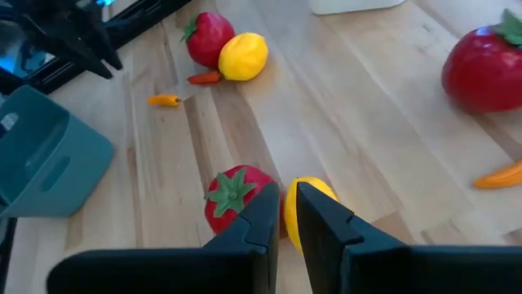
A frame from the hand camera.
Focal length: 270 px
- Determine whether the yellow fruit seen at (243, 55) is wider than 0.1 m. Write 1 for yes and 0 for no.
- 0
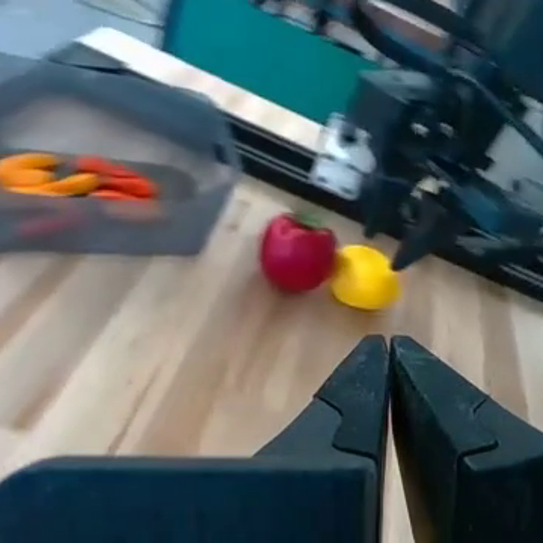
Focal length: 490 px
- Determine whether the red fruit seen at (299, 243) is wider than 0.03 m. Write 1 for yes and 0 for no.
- 1
